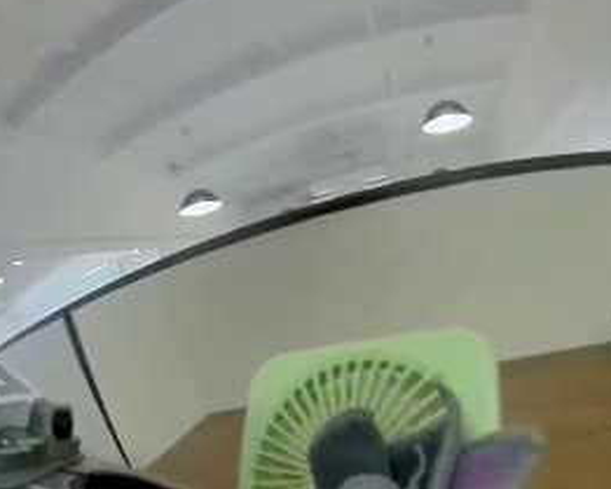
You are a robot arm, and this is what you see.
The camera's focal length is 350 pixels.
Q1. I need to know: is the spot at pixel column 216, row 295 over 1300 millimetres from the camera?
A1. No

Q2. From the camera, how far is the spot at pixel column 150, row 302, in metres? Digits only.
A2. 0.615

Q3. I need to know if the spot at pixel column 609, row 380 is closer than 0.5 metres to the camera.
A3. Yes

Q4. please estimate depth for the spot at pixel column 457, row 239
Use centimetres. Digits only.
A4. 45.2

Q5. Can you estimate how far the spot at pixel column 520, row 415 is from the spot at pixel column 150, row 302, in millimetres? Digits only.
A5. 592

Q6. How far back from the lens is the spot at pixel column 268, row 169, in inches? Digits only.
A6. 227.2

